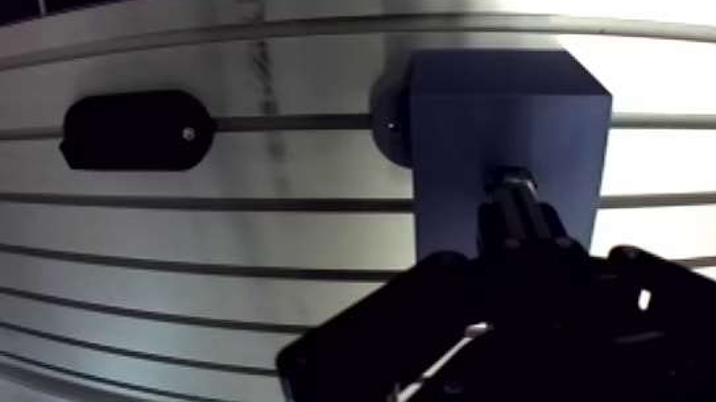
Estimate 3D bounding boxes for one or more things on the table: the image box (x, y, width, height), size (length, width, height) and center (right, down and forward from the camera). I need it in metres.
black plastic part: [61, 91, 154, 80], [0.099, 0.040, 0.021], [-0.128, -0.038, 0.265] m

